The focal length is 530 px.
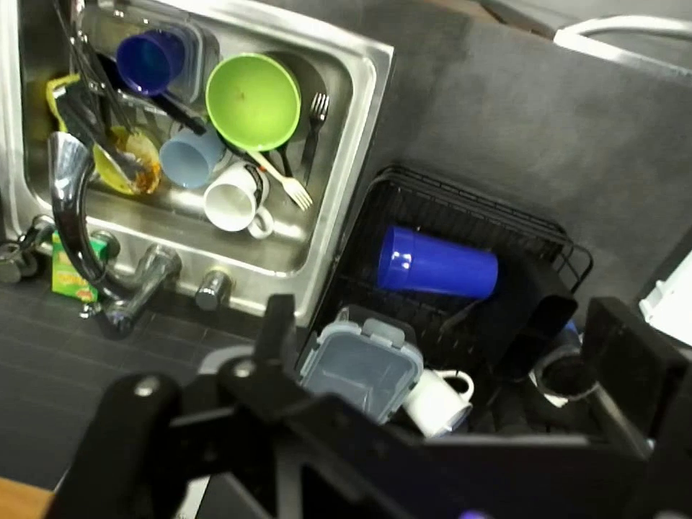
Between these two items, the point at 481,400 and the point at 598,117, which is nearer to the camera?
the point at 598,117

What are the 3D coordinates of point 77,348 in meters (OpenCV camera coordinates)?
(-0.434, 0.144, 0.854)

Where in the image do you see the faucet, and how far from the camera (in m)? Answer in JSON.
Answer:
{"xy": [71, 208], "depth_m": 0.728}

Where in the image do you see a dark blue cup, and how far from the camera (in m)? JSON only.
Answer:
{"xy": [151, 60], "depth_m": 0.737}

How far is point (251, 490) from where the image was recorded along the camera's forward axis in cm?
10.9

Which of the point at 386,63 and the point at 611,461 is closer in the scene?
the point at 611,461

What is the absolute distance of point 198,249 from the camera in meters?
0.88

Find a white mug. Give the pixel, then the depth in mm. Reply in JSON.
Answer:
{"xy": [437, 404], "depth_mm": 850}

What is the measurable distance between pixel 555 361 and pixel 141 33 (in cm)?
75.5

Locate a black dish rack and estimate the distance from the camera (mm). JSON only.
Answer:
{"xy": [466, 199], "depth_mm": 773}

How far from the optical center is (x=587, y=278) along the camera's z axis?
0.84 m

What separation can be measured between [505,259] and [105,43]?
667 millimetres

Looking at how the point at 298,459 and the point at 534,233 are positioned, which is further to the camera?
the point at 534,233

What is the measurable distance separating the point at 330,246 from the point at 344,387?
0.22 m

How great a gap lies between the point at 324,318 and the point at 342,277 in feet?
0.29

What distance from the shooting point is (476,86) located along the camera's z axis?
69.5cm

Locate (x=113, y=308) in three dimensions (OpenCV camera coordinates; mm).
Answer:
(-355, 76, 807)

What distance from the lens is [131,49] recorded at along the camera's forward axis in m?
0.73

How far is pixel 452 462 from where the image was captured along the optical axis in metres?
0.09

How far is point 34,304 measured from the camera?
897mm

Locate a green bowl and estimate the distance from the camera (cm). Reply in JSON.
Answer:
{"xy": [252, 100], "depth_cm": 81.8}

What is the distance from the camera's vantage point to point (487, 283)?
76.8 cm

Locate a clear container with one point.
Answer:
[360, 368]
